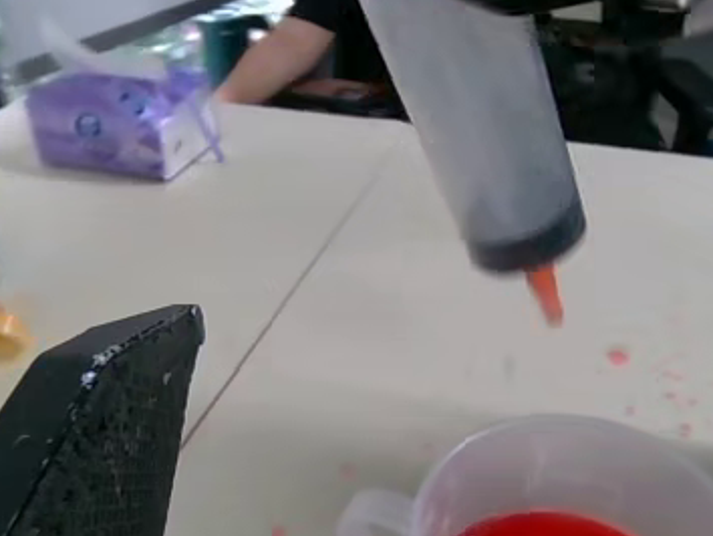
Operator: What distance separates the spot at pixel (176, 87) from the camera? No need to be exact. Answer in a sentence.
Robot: The camera is separated from the spot at pixel (176, 87) by 0.65 m.
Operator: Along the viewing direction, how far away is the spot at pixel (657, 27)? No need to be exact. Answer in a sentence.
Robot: The distance from the camera to the spot at pixel (657, 27) is 0.23 m.
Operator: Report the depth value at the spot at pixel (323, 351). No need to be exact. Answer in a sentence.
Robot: Seen from the camera, the spot at pixel (323, 351) lies at a depth of 0.44 m.
